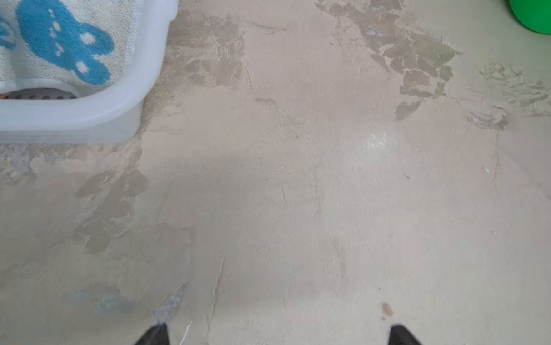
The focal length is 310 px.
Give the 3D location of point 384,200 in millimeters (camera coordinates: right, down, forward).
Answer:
(89, 20, 252)

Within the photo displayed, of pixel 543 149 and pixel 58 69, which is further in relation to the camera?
pixel 543 149

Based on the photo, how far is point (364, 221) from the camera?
24.4 centimetres

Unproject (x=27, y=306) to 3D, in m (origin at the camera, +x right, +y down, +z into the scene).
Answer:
(-0.152, 0.076, 0.199)

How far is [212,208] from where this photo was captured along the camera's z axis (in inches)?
9.12

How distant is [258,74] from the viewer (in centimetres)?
27.3

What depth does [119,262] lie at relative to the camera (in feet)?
0.698

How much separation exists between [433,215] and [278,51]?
0.192 meters

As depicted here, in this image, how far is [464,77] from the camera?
30.6 centimetres

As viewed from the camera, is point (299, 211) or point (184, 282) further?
point (299, 211)

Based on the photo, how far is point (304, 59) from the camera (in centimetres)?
28.5

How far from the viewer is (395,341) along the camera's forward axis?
0.084 meters

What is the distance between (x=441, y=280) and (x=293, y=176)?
13.3 cm

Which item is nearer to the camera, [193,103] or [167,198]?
[167,198]

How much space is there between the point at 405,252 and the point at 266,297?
11.1 centimetres

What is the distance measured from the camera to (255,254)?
22.6 centimetres

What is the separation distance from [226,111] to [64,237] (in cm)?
14.1
